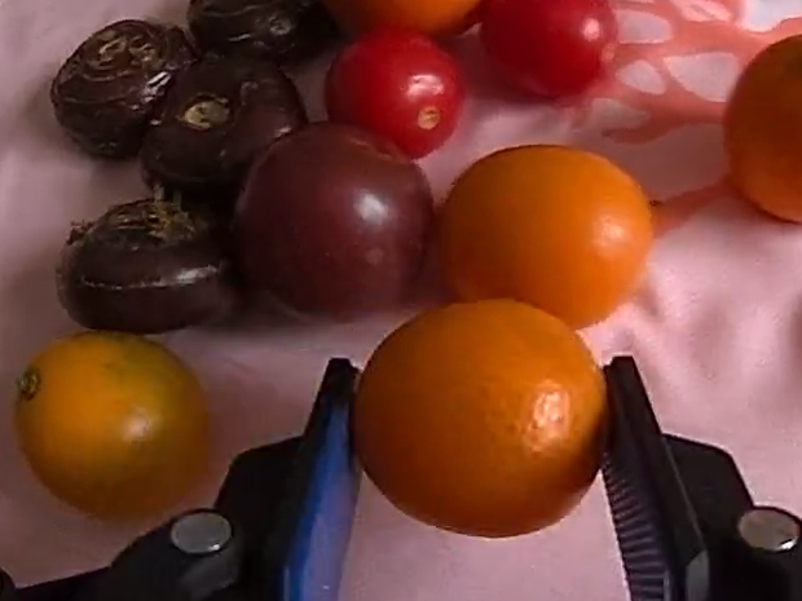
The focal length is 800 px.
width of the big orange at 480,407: 1.3 inches.
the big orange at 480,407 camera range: 4.0 inches.
